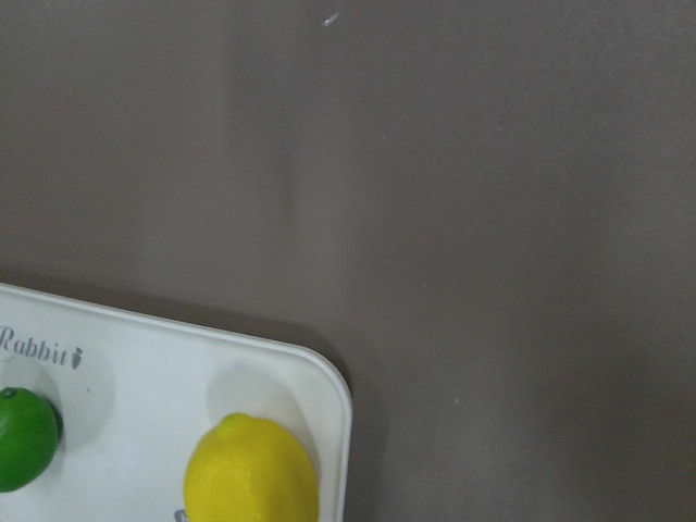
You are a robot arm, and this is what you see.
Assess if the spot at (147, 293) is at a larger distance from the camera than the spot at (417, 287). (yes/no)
Yes
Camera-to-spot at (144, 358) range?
31.6 cm
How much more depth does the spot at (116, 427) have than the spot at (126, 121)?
4.5 cm
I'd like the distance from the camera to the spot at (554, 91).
21.6 cm
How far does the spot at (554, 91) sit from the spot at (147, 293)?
24.8 cm
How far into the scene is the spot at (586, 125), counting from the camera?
21.4 cm
